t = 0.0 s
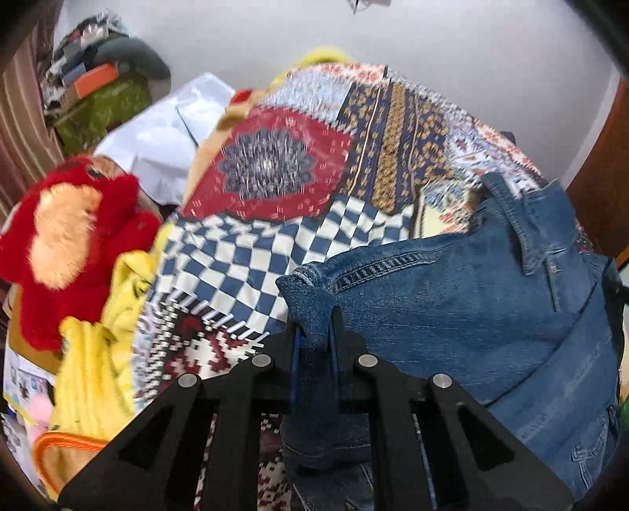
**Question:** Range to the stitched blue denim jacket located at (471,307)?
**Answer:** 14.5 cm or so.

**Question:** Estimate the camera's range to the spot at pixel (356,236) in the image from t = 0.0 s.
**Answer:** Its depth is about 20.0 cm.

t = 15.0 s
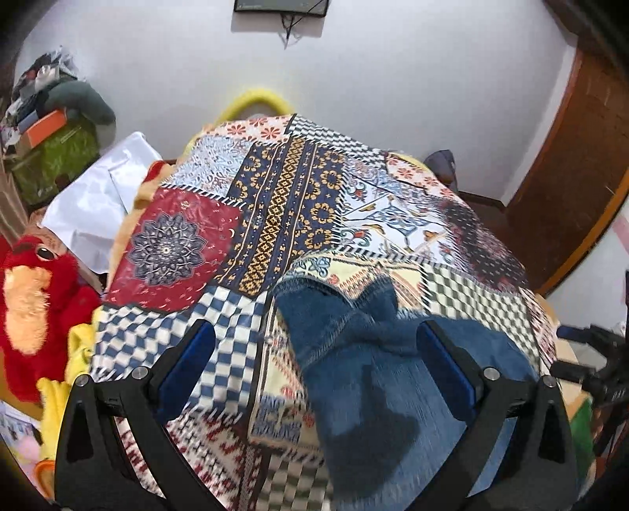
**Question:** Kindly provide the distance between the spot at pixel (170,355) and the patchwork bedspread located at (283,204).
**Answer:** I'd say 32.4 cm.

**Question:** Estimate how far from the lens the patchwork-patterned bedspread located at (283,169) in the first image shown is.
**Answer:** Estimated at 28.0 cm.

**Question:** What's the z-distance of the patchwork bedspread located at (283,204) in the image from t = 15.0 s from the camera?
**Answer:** Depth: 37.6 cm.

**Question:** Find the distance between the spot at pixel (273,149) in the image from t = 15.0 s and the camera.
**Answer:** The spot at pixel (273,149) in the image from t = 15.0 s sits about 43.1 cm away.

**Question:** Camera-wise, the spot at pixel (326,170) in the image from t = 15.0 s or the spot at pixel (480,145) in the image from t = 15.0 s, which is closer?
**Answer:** The spot at pixel (326,170) in the image from t = 15.0 s is nearer the lens.

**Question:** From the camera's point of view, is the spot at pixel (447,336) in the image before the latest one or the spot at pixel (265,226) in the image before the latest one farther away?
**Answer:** The spot at pixel (265,226) in the image before the latest one is the more distant one.

